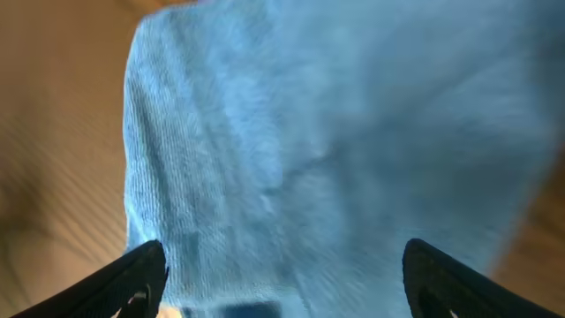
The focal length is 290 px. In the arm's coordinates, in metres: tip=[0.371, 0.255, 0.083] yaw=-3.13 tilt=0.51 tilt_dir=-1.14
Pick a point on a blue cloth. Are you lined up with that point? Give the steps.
Blue cloth: pixel (342, 132)
Spot straight below the gripper: (312, 217)
Gap right in the image ≈ 0.019 m
Gap up in the image ≈ 0.055 m
Image right, in the arm's axes = (cos(yaw), sin(yaw)) = (cos(-3.13), sin(-3.13)) = (-1.000, -0.012)
Image up, in the arm's axes = (-sin(yaw), cos(yaw)) = (0.012, -1.000)
Move = gap right * image right + gap up * image up = 0.019 * (-1.000, -0.012) + 0.055 * (0.012, -1.000) = (-0.018, -0.055) m
Target = tip + move = (0.371, 0.255) + (-0.018, -0.055) = (0.353, 0.200) m
Distance to move = sqrt((-0.018)^2 + (-0.055)^2) = 0.058 m
Lined up (within 0.02 m)? 0.058 >= 0.02, so no
